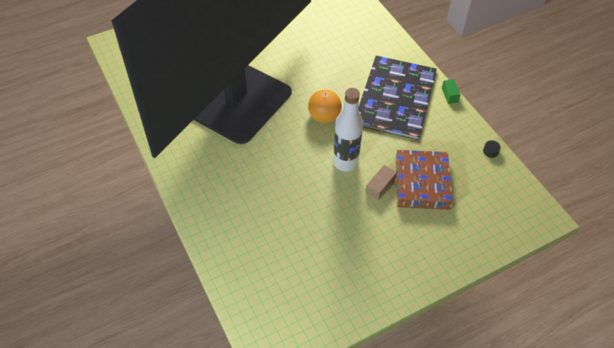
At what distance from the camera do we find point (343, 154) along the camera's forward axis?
57.02 inches

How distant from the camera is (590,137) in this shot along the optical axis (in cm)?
265.8

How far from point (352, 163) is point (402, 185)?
123 mm

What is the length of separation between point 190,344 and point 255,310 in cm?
92.4

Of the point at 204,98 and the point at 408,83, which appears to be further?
the point at 408,83

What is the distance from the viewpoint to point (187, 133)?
1.559 meters

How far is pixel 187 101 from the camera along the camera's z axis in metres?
1.381

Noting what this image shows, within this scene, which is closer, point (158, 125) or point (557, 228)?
point (158, 125)

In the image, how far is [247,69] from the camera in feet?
5.484

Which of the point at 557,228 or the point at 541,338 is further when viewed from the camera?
the point at 541,338

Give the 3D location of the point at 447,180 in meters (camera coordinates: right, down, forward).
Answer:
(0.312, 0.015, 1.450)

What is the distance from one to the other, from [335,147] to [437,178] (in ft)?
0.781

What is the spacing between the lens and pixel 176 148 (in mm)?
1531

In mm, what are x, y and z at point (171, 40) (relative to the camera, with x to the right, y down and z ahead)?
(-256, -252, 1229)

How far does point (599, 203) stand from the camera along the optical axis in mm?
2471

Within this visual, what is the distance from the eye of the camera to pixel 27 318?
2.176m

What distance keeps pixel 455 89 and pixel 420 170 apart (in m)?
0.273
